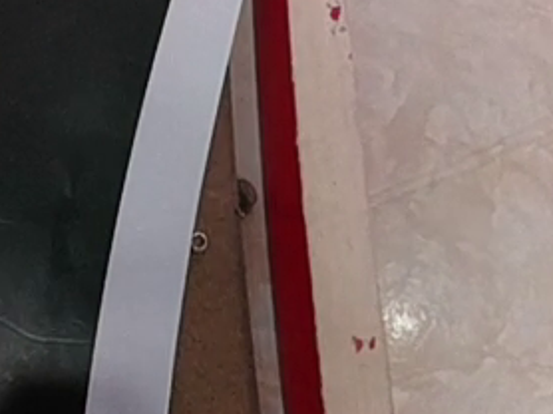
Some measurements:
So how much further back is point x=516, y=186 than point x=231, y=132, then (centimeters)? approx. 3.2 centimeters
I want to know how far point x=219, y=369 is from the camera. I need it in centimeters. approx. 14.1 centimeters
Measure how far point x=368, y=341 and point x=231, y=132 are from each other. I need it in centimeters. approx. 5.6 centimeters
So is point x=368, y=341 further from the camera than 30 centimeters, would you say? no
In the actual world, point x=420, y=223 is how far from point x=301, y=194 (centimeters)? approx. 3.5 centimeters
